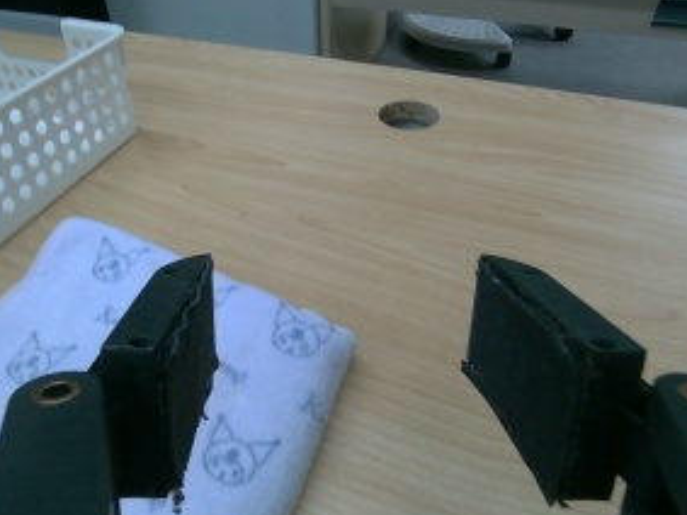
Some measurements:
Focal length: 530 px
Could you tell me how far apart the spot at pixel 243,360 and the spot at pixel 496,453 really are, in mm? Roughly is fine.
112 mm
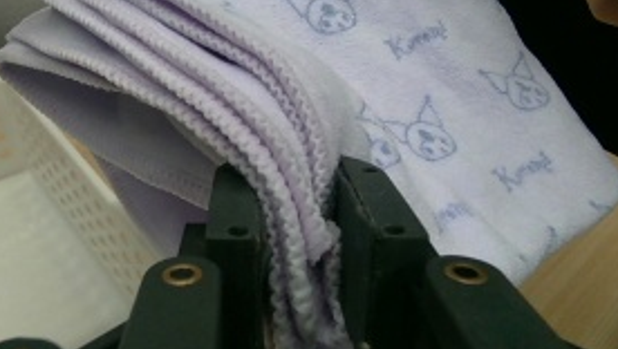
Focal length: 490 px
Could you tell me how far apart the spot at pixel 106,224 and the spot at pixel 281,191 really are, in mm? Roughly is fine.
205 mm
